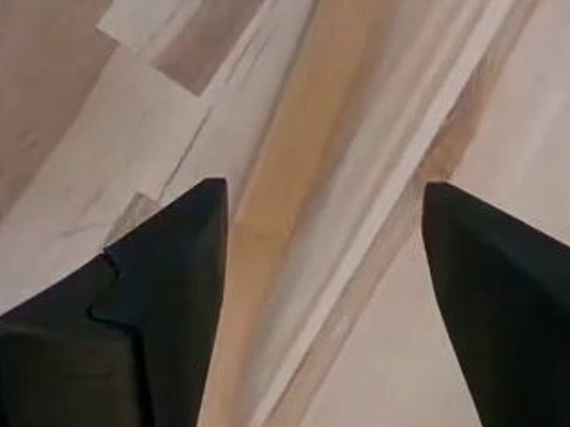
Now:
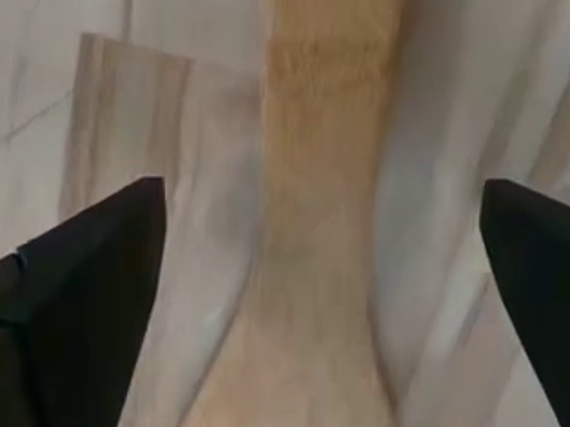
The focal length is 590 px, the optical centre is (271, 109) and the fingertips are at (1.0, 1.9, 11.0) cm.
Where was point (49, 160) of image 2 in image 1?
[86, 251]
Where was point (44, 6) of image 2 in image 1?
[123, 172]
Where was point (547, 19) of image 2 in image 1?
[349, 244]
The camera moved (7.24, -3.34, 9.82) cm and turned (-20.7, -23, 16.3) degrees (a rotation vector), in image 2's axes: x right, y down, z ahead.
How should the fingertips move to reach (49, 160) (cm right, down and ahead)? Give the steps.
In image 1: (86, 251)
Lens distortion: small
With the camera's turn undone = (86, 251) rotated by (20.7, 23, -16.3) degrees = (344, 44)
Disparity in x = 344 - 49 = 295 px
Pixels from centre = 344 - 271 = 73 px
Depth = (focal length · move right - pixels from centre · move ahead) / disparity = (590 · 7.24 - 73 · 9.82) / 295 = (4271.6 - 716.86) / 295 = 3554.74 / 295 = 12.0 cm
Right of the camera = (x - centre x) · depth / focal length = (49 - 271) · 12.0 / 590 = -4.5 cm
Down from the camera = (y - centre y) · depth / focal length = (160 - 109) · 12.0 / 590 = 1.0 cm
From the fingertips = (right, down, depth) - fingertips = (-4.5, 1.0, 12.0) - (1.0, 1.9, 11.0) = (-5.5, -0.9, 1.0) cm
Would the fingertips close on that exact spot? no
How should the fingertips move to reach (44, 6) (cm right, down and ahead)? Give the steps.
In image 1: (123, 172)
Lens distortion: small
With the camera's turn undone = (123, 172) rotated by (20.7, 23, -16.3) degrees = (355, -39)
Disparity in x = 355 - 44 = 311 px
Pixels from centre = 355 - 271 = 84 px
Depth = (focal length · move right - pixels from centre · move ahead) / disparity = (590 · 7.24 - 84 · 9.82) / 311 = (4271.6 - 824.88) / 311 = 3446.72 / 311 = 11.1 cm
Right of the camera = (x - centre x) · depth / focal length = (44 - 271) · 11.1 / 590 = -4.3 cm
Down from the camera = (y - centre y) · depth / focal length = (6 - 109) · 11.1 / 590 = -1.9 cm
From the fingertips = (right, down, depth) - fingertips = (-4.3, -1.9, 11.1) - (1.0, 1.9, 11.0) = (-5.3, -3.8, 0.1) cm
Would the fingertips close on that exact spot? no
